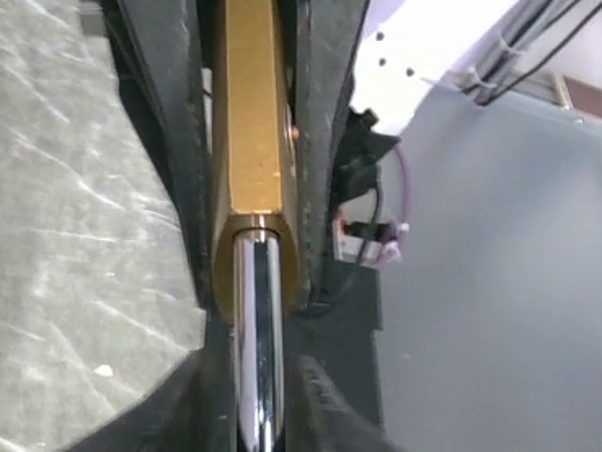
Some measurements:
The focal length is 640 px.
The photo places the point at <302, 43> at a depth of 13.6 cm.
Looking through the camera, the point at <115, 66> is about 18.1 cm away.
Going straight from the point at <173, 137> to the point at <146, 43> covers 1.9 cm.
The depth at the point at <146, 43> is 13.1 cm.
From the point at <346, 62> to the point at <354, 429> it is 7.7 cm.
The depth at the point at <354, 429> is 9.6 cm.
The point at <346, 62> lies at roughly 13.7 cm from the camera.
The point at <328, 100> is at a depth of 13.8 cm.
